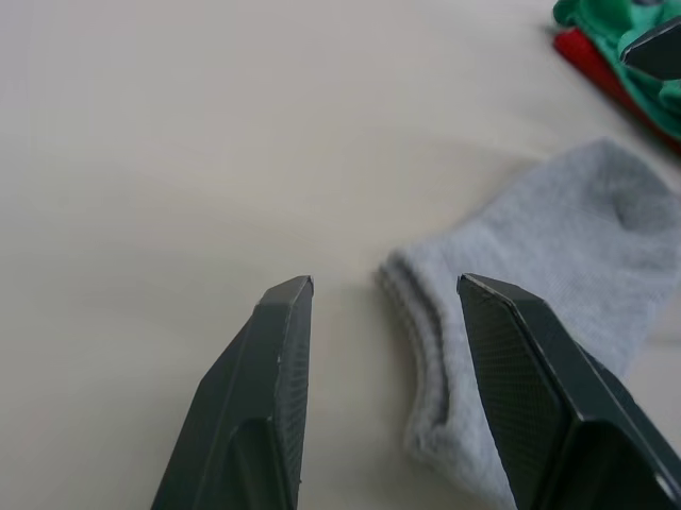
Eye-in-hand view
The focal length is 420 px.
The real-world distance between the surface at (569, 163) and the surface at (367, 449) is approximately 6 in.
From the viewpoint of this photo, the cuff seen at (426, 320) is 4 in away.
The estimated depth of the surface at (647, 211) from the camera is 7 in.
